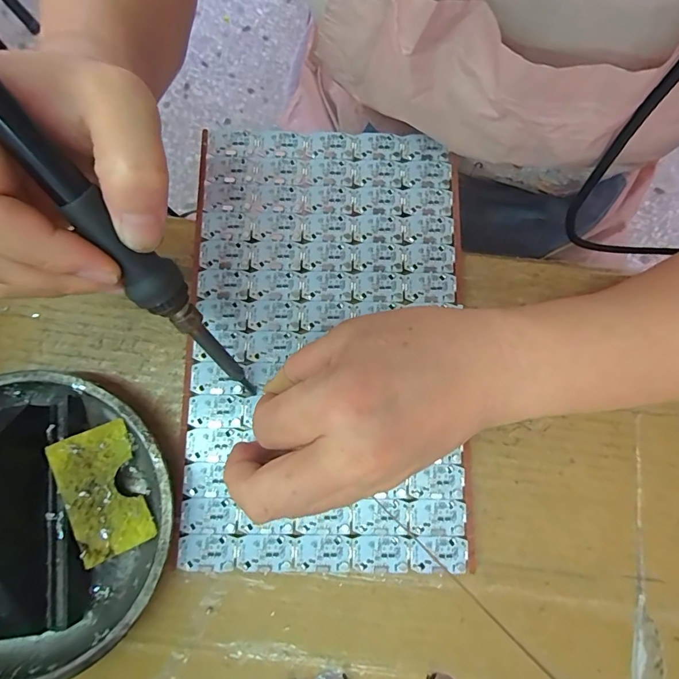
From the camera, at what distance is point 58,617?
0.193 m

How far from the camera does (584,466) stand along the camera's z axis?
0.236 meters

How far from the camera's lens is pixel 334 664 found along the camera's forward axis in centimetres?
21.6

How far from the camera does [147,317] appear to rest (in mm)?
249

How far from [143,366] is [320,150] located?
0.548 feet

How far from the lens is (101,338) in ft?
0.802

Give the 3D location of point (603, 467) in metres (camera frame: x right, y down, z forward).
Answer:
(0.147, 0.071, 0.236)

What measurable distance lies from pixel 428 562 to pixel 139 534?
0.147 meters

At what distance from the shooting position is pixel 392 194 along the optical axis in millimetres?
259

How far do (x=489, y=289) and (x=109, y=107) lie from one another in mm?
207

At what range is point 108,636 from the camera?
0.196 meters

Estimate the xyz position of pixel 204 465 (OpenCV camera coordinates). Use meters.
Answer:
(-0.072, 0.067, 0.228)

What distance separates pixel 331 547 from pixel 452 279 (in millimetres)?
162

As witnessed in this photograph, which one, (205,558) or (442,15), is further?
(205,558)

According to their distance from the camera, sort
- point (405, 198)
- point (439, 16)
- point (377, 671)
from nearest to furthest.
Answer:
point (439, 16) < point (377, 671) < point (405, 198)

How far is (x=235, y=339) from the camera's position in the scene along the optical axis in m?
0.241

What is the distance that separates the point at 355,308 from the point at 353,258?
0.099 ft

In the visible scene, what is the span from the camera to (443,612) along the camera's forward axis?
0.222 m

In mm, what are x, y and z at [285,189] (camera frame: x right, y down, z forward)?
(-33, -91, 258)

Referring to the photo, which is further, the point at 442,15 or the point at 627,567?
the point at 627,567

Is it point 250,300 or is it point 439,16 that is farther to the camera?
point 250,300

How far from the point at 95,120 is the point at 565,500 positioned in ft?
0.904

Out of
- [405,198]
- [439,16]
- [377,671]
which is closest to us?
[439,16]
